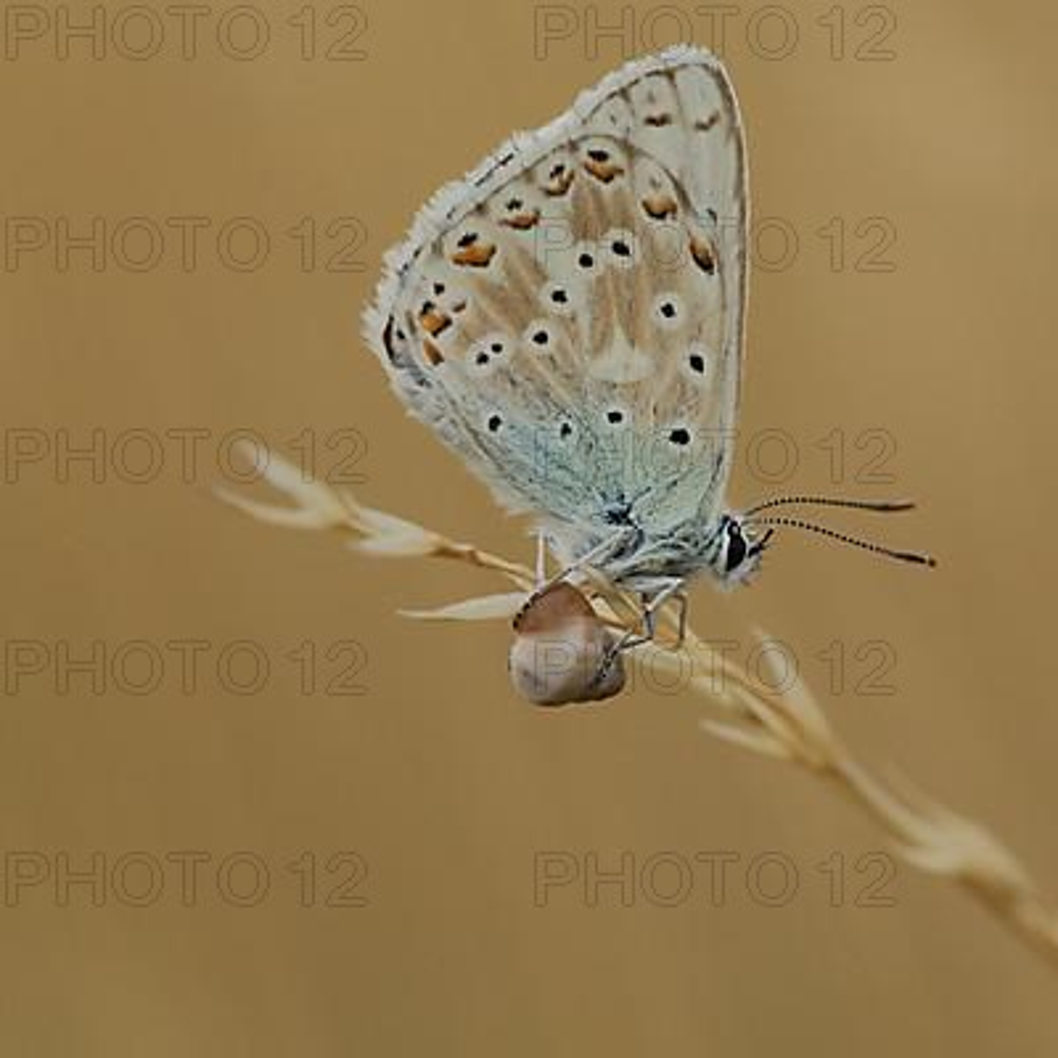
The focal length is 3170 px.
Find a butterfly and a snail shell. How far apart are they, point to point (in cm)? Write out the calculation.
Butterfly: pixel (599, 331), depth ≈ 10.4 cm
Snail shell: pixel (564, 651), depth ≈ 8.5 cm
Offset in the image plane ≈ 1.0 cm
Depth offset = 10.4 − 8.5 = 1.9 cm
Distance = √(offset in the image plane² + depth offset²) = √(1.0² + 1.9²) = 2.1 cm
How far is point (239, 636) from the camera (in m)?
0.12
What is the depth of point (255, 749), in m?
0.12
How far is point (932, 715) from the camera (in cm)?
11.9
